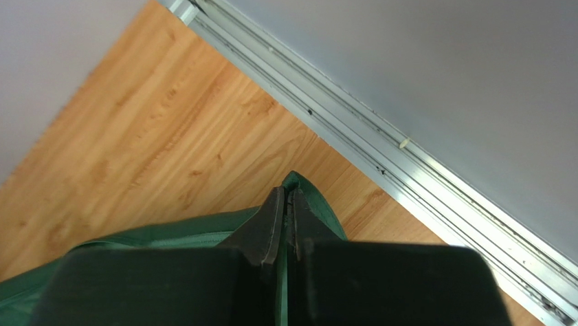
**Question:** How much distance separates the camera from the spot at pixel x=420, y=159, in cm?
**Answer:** 34.7 cm

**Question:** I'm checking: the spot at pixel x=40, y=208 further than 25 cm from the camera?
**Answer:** yep

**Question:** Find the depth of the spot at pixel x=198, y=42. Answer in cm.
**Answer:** 42.1 cm

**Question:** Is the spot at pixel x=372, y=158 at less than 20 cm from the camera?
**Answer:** nope

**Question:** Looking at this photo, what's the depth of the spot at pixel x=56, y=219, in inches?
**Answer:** 17.2 in

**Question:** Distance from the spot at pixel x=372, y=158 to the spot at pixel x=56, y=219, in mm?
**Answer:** 467 mm

